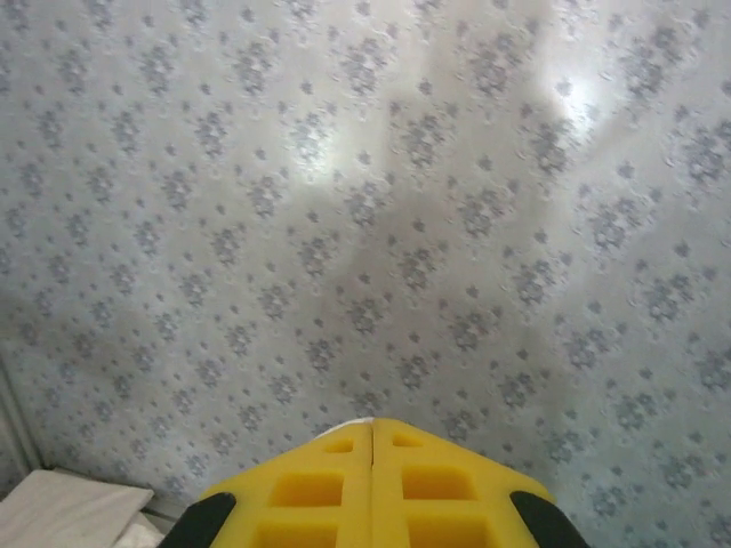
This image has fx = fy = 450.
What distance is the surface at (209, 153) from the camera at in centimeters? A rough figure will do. 49
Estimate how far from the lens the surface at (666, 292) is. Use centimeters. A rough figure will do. 40
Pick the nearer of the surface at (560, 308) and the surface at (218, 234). surface at (560, 308)
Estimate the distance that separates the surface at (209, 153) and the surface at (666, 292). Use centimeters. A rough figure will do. 48
